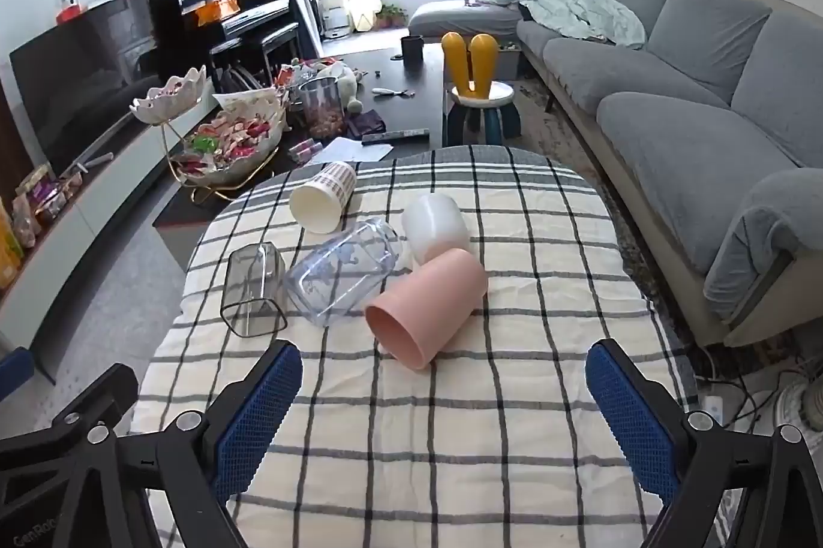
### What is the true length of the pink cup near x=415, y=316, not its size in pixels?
122 millimeters

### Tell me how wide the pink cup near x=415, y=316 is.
65 millimeters

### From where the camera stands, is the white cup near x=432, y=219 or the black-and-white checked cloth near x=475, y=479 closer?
The black-and-white checked cloth

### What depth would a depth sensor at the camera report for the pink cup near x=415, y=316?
291 millimeters

